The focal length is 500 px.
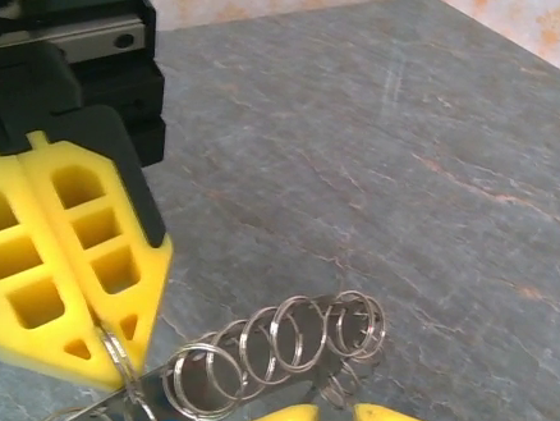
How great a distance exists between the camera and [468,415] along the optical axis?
11.45 inches

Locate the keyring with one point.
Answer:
(280, 339)

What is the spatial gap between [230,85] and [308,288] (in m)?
0.30

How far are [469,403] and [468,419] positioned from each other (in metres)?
0.01

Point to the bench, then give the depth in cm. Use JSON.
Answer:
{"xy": [497, 192], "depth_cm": 45.2}

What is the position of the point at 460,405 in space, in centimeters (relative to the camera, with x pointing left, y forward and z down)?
(-11.3, 29.6, 12.2)

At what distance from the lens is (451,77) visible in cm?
61.8

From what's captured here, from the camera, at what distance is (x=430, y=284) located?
0.37m

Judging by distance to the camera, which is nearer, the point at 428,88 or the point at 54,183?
the point at 54,183

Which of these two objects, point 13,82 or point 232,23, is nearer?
point 13,82

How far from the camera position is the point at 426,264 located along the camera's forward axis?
1.260ft

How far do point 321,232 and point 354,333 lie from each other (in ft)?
0.77

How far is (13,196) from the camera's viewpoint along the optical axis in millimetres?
126

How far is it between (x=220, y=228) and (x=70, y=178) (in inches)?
10.86

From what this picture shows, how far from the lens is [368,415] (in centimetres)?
8.1

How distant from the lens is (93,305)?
12.9 cm

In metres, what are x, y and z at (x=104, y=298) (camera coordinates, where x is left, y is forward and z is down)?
(0.044, 0.131, 0.022)

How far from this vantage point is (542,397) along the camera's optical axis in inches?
11.76

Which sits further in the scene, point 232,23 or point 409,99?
point 232,23
